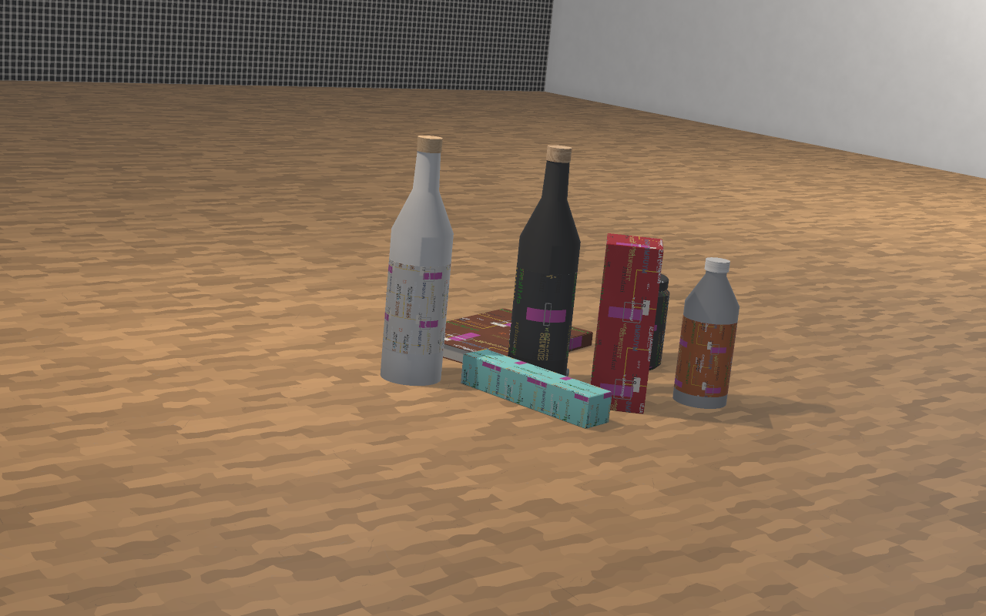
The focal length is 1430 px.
Input: What's the length of the vector from the bottle @ (547, 273) to the box @ (537, 388)?
Output: Roughly 0.15 m.
Input: What's the length of the vector from point (391, 286) to point (600, 340)?
Output: Roughly 0.26 m.
Input: What's the length of the vector from point (613, 324) to point (927, 368)?
Output: Roughly 0.61 m.
Input: What's the length of the vector from point (684, 87) to point (772, 58)?
Output: Roughly 0.43 m.
Input: Could you check if the bottle @ (547, 273) is closer to the camera than 4 m? Answer yes or no.
Output: Yes.
